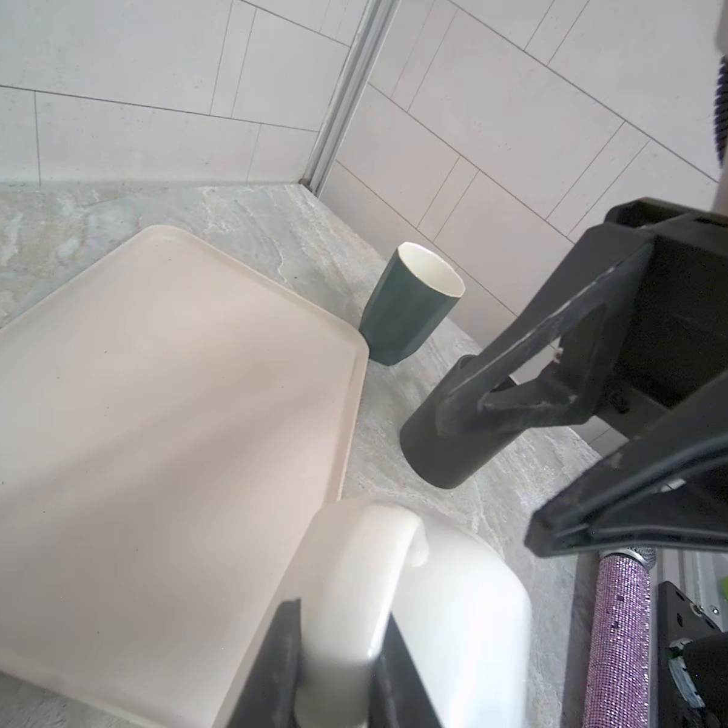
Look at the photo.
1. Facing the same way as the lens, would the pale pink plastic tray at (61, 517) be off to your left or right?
left
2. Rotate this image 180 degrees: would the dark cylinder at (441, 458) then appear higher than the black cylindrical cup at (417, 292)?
yes
